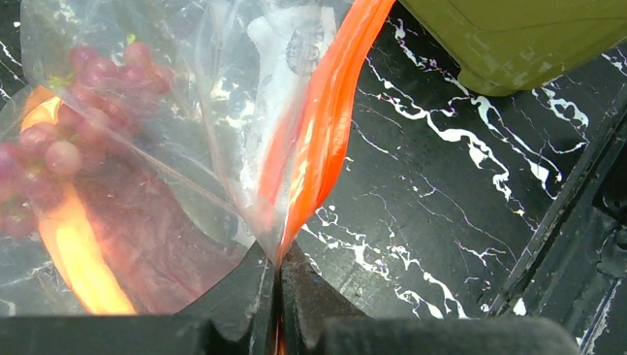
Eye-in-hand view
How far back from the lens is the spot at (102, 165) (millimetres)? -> Approx. 257 mm
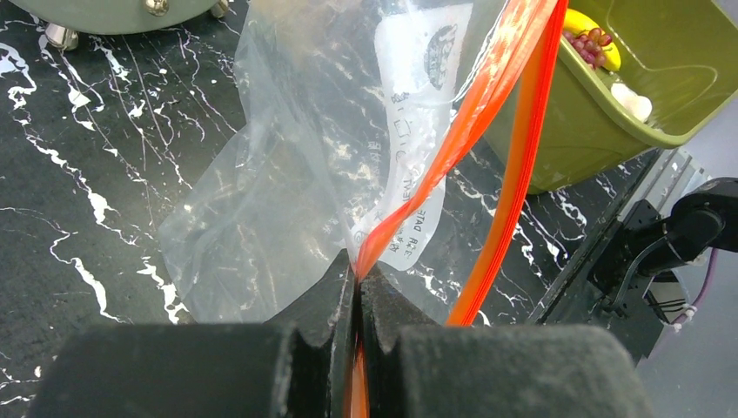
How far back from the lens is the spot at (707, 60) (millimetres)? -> Approx. 533 mm
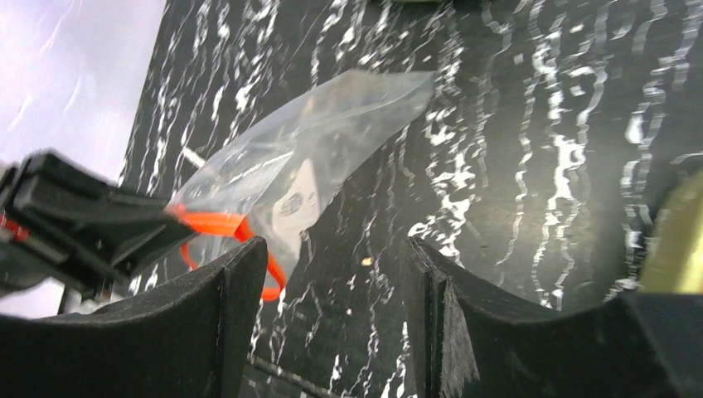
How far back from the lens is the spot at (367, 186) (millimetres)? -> Approx. 437 mm
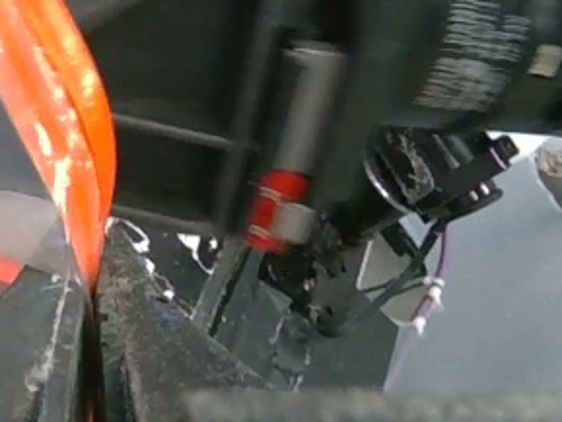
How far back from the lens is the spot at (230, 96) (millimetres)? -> Approx. 184 mm
